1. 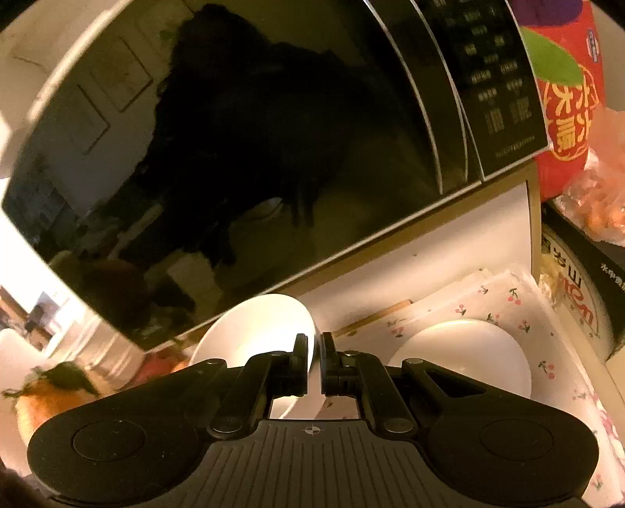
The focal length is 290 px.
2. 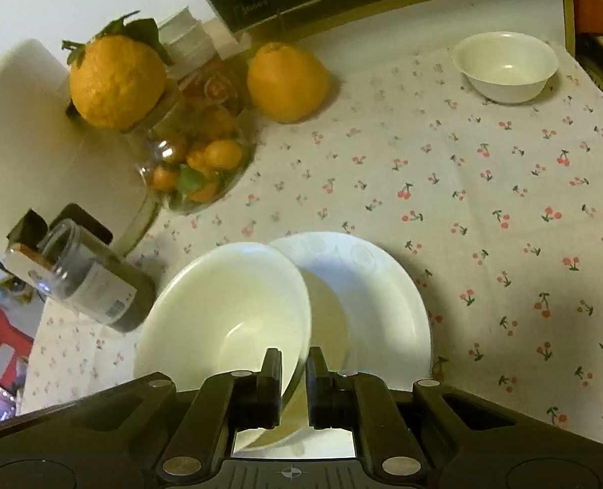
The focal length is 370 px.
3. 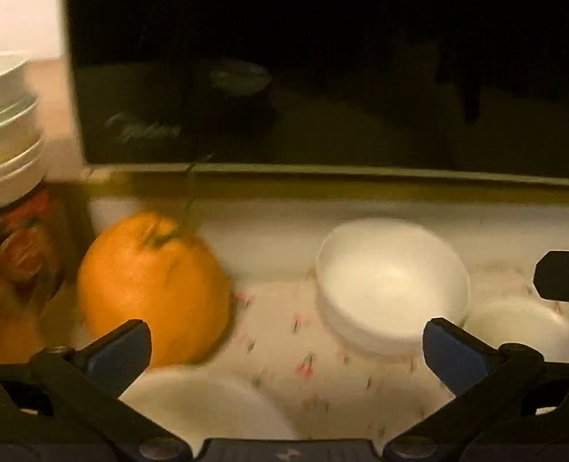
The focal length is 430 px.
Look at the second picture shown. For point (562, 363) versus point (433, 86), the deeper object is point (433, 86).
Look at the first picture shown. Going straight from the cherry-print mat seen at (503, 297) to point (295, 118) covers 0.24 m.
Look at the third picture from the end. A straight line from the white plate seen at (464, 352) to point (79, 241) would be 0.33 m long.
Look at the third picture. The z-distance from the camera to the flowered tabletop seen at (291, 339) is 0.30 m.
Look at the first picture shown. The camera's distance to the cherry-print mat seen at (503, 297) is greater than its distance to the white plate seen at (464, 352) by 0.03 m.
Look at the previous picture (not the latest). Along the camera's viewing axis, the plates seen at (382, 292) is 0.23 m out.
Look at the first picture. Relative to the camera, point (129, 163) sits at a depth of 0.16 m.
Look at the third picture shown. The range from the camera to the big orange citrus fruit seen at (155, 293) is 0.22 m.
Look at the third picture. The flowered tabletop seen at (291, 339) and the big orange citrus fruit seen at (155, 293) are 0.11 m apart.
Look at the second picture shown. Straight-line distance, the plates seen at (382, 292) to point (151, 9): 0.52 m.
